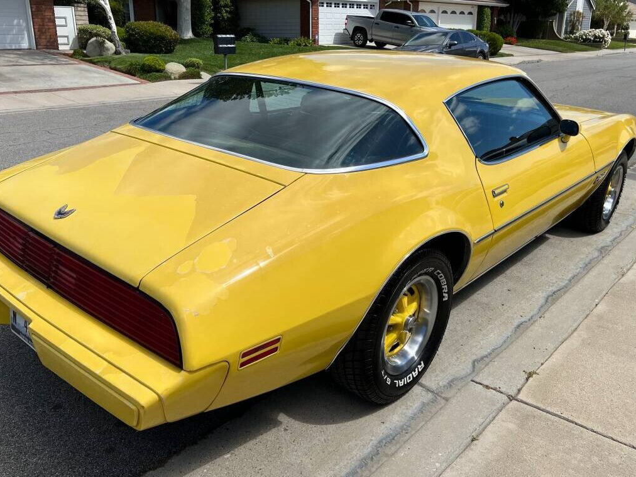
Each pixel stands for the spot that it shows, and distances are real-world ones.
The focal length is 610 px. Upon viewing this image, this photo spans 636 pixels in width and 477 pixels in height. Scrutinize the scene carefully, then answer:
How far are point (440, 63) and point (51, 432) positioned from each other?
2859 millimetres

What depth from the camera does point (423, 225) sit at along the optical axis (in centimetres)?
272

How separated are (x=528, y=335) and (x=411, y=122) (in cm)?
147

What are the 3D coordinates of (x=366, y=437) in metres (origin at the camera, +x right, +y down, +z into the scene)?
(0.21, 0.87, 2.68)

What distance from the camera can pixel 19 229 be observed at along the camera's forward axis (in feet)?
8.51

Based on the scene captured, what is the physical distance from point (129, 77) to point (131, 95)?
2.85 m

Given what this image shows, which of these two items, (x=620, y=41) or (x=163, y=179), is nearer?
(x=163, y=179)

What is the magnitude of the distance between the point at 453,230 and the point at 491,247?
0.59 meters

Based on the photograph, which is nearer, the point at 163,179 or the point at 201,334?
the point at 201,334

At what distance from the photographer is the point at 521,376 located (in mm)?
3150

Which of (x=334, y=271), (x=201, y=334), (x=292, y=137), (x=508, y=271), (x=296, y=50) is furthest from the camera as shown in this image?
(x=296, y=50)

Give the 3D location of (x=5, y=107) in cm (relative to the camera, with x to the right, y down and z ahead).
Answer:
(-583, -244, 1128)

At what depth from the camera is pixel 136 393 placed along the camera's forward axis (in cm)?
194

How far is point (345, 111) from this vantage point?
9.83 feet

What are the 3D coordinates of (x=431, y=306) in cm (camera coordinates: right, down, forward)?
(56, 33, 302)

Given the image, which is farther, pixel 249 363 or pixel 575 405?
pixel 575 405

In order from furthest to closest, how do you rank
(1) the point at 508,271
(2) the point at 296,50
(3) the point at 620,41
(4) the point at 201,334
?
(3) the point at 620,41, (2) the point at 296,50, (1) the point at 508,271, (4) the point at 201,334

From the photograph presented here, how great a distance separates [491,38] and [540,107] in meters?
25.4

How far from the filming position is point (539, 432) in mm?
2741

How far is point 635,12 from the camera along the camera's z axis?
59.7 meters

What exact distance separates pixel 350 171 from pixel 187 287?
0.98 m

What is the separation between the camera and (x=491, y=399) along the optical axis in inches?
117

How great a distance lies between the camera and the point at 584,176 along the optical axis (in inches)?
170
